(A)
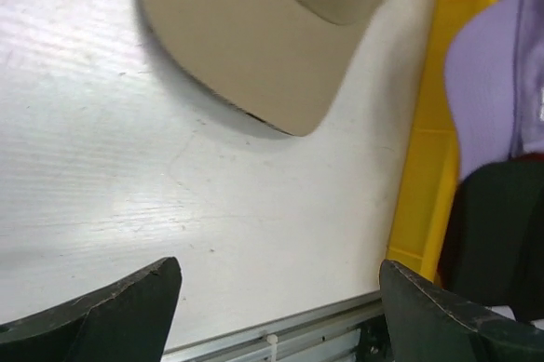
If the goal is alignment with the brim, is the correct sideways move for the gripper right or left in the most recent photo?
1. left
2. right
2
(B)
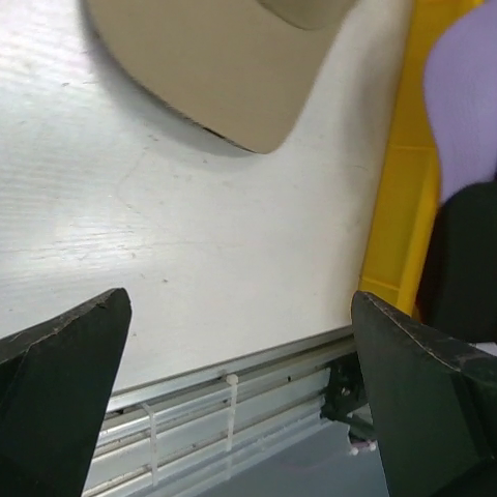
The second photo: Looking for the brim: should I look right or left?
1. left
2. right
2
